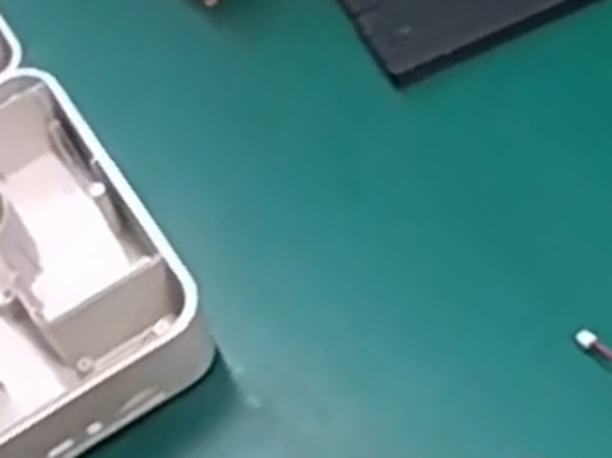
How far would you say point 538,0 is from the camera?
0.479 m

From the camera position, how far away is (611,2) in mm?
479

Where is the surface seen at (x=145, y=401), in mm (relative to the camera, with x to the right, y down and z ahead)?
(-53, 57, 415)

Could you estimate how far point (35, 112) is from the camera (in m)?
0.451

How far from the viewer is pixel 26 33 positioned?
0.547 m

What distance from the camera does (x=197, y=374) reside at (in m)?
0.423

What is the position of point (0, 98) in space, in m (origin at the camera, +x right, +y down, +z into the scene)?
(-0.109, -0.047, 0.445)

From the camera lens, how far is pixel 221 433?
43.0cm

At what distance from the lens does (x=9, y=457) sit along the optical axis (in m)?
0.389

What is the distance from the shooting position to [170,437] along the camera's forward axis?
1.411ft

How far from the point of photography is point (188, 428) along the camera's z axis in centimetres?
43.0
